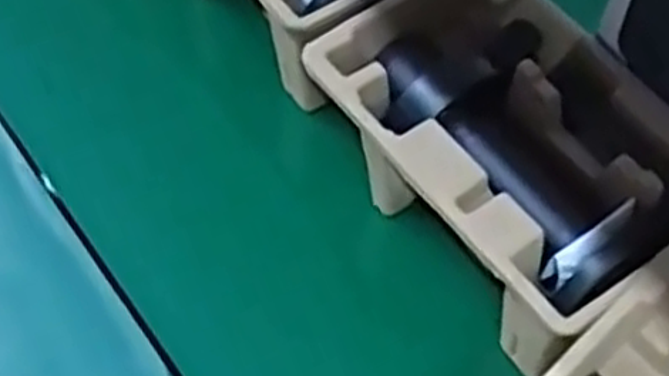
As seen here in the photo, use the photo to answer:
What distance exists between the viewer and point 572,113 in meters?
0.56

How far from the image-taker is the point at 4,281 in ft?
1.94

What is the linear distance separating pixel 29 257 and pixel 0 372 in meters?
0.07

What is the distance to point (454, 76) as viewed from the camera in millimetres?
579

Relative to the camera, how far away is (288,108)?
69.4 cm

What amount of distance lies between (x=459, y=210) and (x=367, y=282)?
0.803 ft

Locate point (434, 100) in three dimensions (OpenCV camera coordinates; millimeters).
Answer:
(59, -52, 569)

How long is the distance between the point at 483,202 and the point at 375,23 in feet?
0.44

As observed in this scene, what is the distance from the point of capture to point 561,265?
49.5cm

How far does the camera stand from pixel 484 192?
51.0cm

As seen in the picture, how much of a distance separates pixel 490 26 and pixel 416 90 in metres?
0.06

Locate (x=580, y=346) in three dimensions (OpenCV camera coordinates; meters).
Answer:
(0.116, 0.074, 0.456)

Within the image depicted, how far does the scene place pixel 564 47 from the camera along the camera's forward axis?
1.826 ft

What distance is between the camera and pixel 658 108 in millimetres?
524

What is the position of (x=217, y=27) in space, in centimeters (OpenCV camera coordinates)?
(-9.2, -12.6, 76.2)

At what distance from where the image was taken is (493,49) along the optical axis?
576mm
